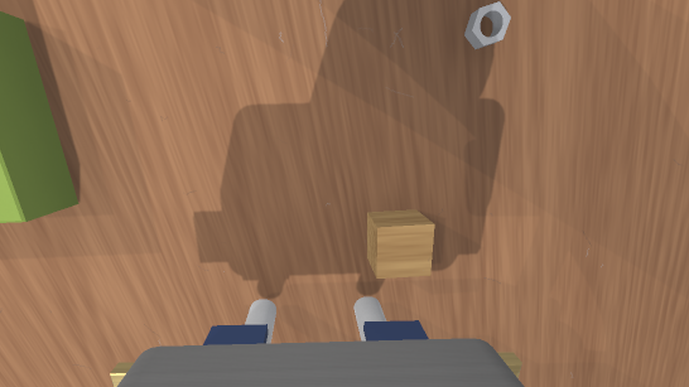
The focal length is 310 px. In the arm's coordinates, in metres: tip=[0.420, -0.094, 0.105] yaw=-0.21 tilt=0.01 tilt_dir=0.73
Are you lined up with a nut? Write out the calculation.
Nut: at (497, 23)
Where the gripper would land: (314, 297)
Offset right in the image ≈ 0.073 m
Offset up in the image ≈ 0.122 m
Image right, in the arm's axes = (cos(yaw), sin(yaw)) = (cos(-0.21), sin(-0.21)) = (0.978, -0.208)
Image up, in the arm's axes = (-sin(yaw), cos(yaw)) = (0.208, 0.978)
Move = offset right × image right + offset up × image up = 0.073 × (0.978, -0.208) + 0.122 × (0.208, 0.978) = (0.097, 0.104) m
New position = tip + move = (0.420, -0.094) + (0.097, 0.104) = (0.517, 0.010) m
Distance to move = √(0.097² + 0.104²) = 0.142 m
Lined up (within 0.02 m)? 0.142 ≥ 0.02, so no
